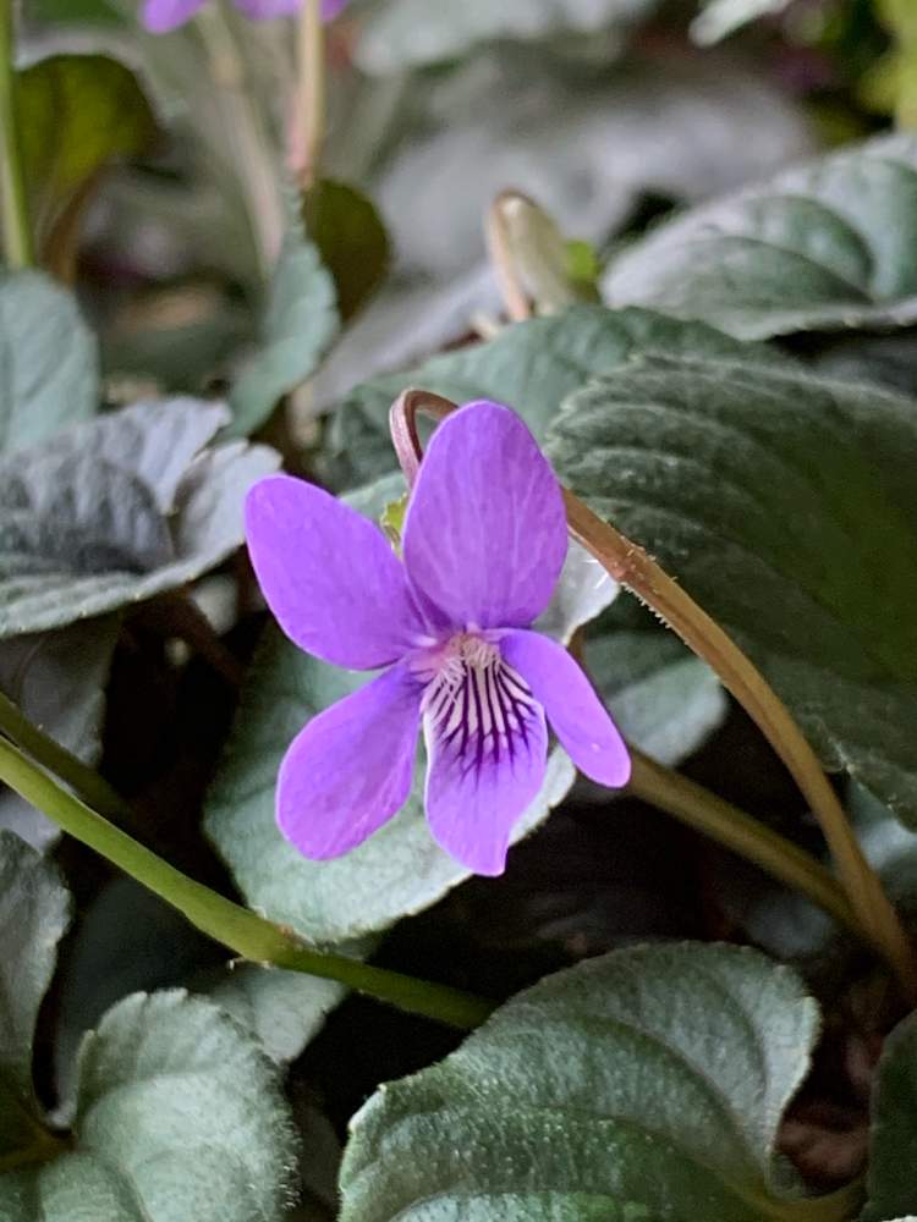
Report the depth value at the green leaf at (395, 846). (in centimetres) 9.1 cm
